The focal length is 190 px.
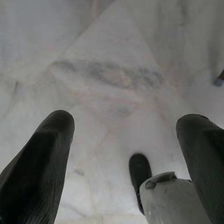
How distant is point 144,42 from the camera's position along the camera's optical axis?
63.6 cm

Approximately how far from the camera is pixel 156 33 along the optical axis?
63.5 cm

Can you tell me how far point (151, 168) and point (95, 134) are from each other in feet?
0.686

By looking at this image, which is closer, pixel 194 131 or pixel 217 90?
pixel 194 131

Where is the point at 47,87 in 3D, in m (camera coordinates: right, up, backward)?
(-0.221, 0.085, -0.652)

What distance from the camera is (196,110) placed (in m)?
0.614

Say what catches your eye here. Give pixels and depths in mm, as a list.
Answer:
- pale marble floor (102, 61): 642 mm

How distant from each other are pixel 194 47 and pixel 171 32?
9.4cm

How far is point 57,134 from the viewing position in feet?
0.250

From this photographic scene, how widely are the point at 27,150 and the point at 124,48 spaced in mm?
621

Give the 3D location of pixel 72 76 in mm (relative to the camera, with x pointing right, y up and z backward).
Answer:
(-134, 120, -647)

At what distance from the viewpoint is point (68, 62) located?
65.1cm

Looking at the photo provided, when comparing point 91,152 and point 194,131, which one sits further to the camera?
point 91,152

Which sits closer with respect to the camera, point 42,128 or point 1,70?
point 42,128

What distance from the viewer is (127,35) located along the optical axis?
641mm

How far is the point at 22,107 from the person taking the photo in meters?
0.655

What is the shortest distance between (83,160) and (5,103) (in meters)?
0.336

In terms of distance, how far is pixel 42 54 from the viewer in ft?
2.166
